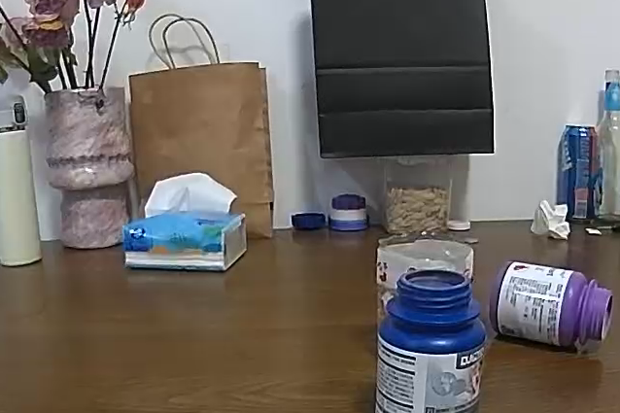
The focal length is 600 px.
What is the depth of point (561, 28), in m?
0.876
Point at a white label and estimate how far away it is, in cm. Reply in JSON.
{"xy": [532, 289], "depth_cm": 44.6}
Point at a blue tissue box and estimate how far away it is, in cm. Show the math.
Position in the image: (170, 241)
Edges: (122, 239), (245, 242)
Size in pixels = sqrt((245 - 122)**2 + (242 - 239)**2) = 123 px
Physical size ~ 15.3 cm
Depth = focal length * physical size / size in pixels = 600 * 15.3 / 123 = 74.6 cm
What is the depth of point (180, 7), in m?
0.875
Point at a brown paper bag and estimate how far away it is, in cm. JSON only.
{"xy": [202, 118], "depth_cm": 87.2}
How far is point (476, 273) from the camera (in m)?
0.669
